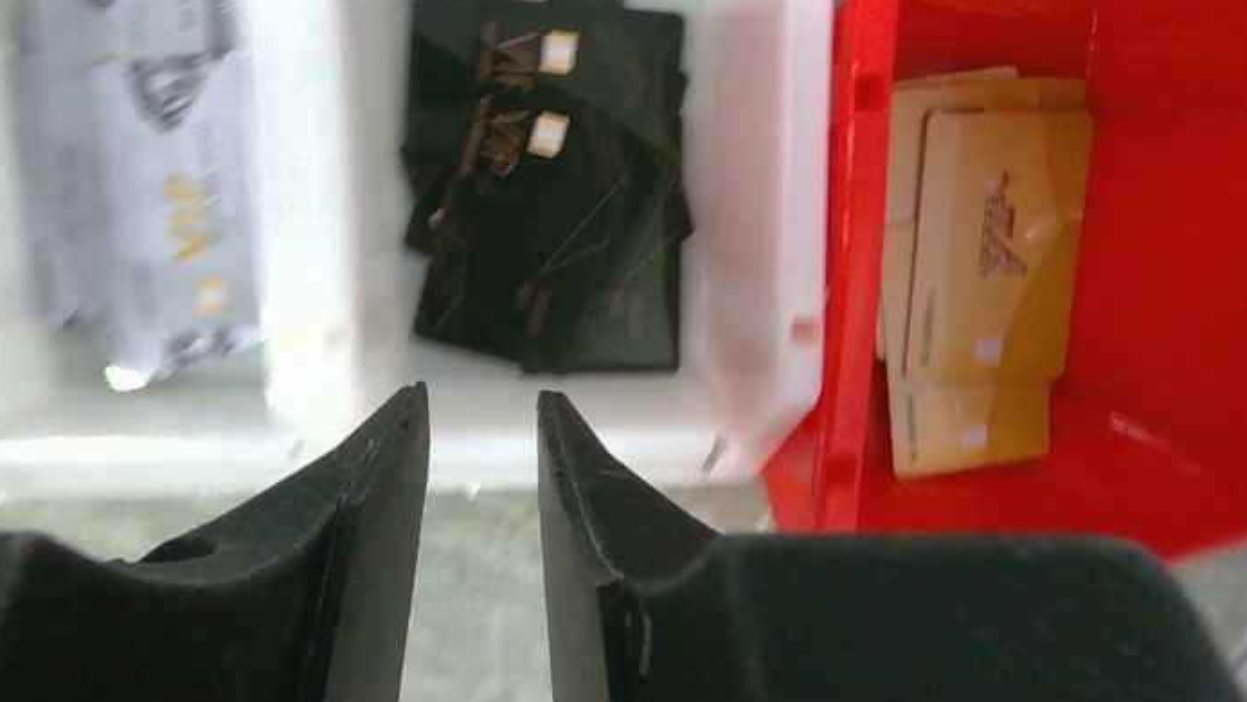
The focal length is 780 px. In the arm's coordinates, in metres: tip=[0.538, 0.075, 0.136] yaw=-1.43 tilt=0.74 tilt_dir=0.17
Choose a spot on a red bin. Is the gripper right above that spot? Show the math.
Red bin: pixel (1121, 11)
Where the gripper would land: (501, 321)
Error right in the picture ≈ 0.165 m
Error up in the picture ≈ 0.089 m
Picture right, in the arm's axes = (cos(yaw), sin(yaw)) = (cos(-1.43), sin(-1.43)) = (0.140, -0.990)
Picture up, in the arm's axes = (-sin(yaw), cos(yaw)) = (0.990, 0.140)
Move = error right × picture right + error up × picture up = 0.165 × (0.140, -0.990) + 0.089 × (0.990, 0.140) = (0.111, -0.151) m
Goal = tip + move = (0.538, 0.075) + (0.111, -0.151) = (0.649, -0.076) m
Distance to move = √(0.111² + (-0.151)²) = 0.187 m
Lined up (within 0.02 m)? 0.187 ≥ 0.02, so no
